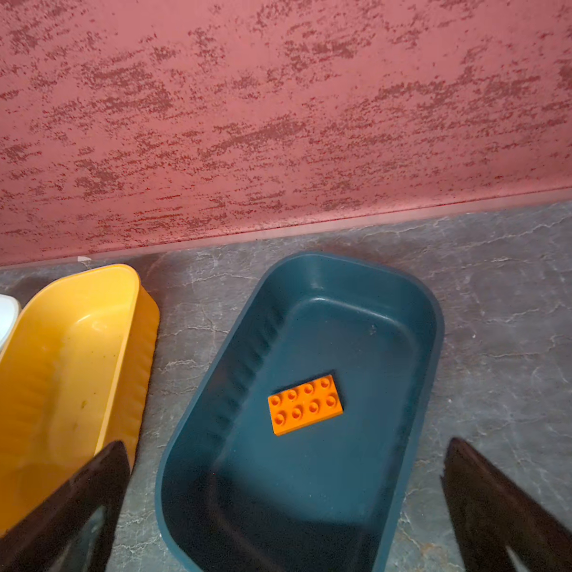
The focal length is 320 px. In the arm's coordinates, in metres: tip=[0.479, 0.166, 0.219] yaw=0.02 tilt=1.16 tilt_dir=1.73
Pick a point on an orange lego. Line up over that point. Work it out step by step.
Orange lego: at (303, 406)
Spot straight below the gripper: (354, 514)
Error right in the image ~ -0.033 m
Error up in the image ~ 0.075 m
Image right, in the arm's axes = (cos(yaw), sin(yaw)) = (cos(0.02), sin(0.02)) = (1.000, 0.020)
Image up, in the arm's axes = (-sin(yaw), cos(yaw)) = (-0.020, 1.000)
Move = error right * image right + error up * image up = -0.033 * (1.000, 0.020) + 0.075 * (-0.020, 1.000) = (-0.035, 0.074) m
Goal = tip + move = (0.479, 0.166) + (-0.035, 0.074) = (0.444, 0.240) m
Distance to move = sqrt((-0.035)**2 + 0.074**2) = 0.082 m
Lined up before moving (within 0.02 m)? 0.082 >= 0.02, so no
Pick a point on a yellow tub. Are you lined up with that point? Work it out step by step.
Yellow tub: at (61, 402)
Spot straight below the gripper: (354, 514)
Error right in the image ~ -0.321 m
Error up in the image ~ 0.109 m
Image right, in the arm's axes = (cos(yaw), sin(yaw)) = (cos(0.02), sin(0.02)) = (1.000, 0.020)
Image up, in the arm's axes = (-sin(yaw), cos(yaw)) = (-0.020, 1.000)
Move = error right * image right + error up * image up = -0.321 * (1.000, 0.020) + 0.109 * (-0.020, 1.000) = (-0.323, 0.103) m
Goal = tip + move = (0.479, 0.166) + (-0.323, 0.103) = (0.156, 0.269) m
Distance to move = sqrt((-0.323)**2 + 0.103**2) = 0.339 m
Lined up (within 0.02 m)? 0.339 >= 0.02, so no
